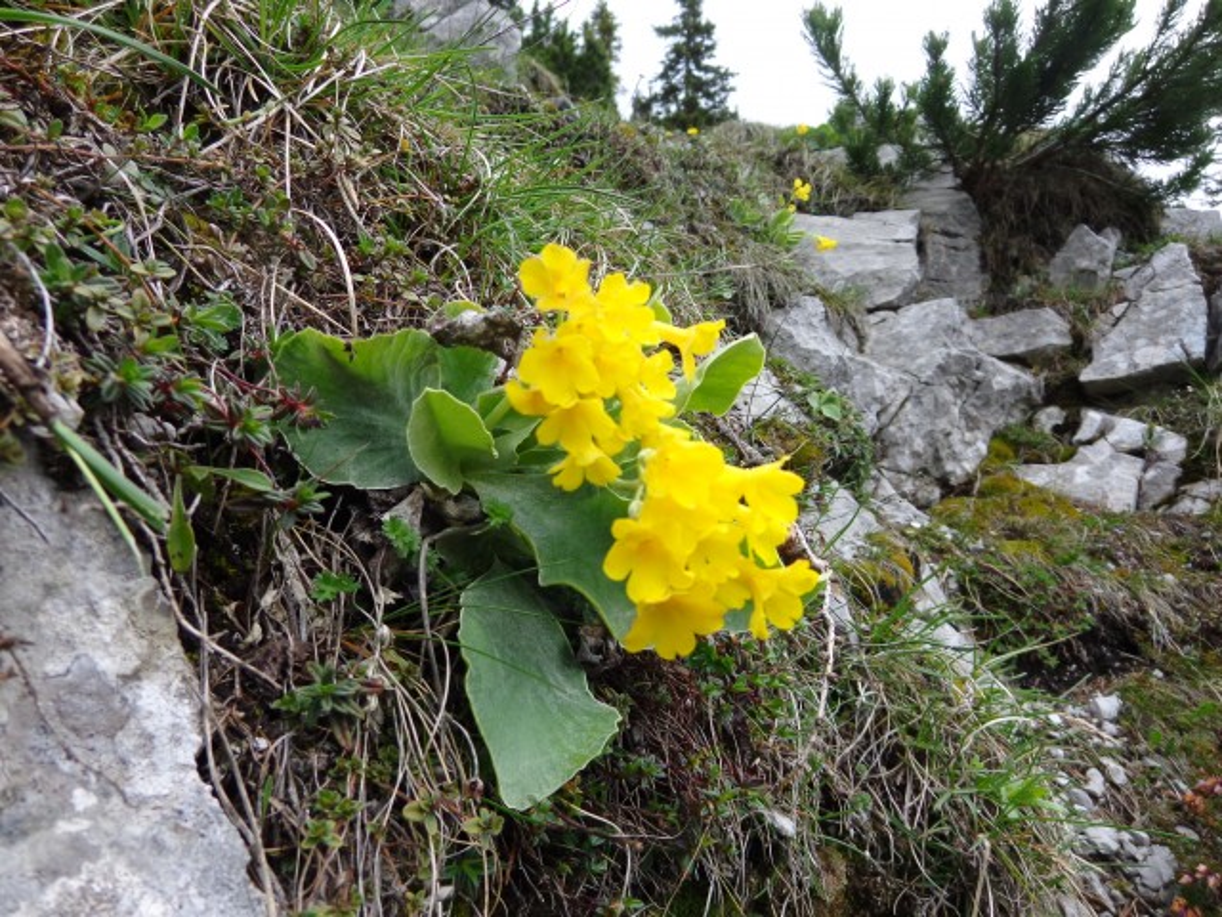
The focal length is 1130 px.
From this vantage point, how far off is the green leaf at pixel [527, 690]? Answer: 296 mm
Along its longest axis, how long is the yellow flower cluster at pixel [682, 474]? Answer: 108 mm
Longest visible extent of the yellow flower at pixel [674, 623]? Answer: 26 mm
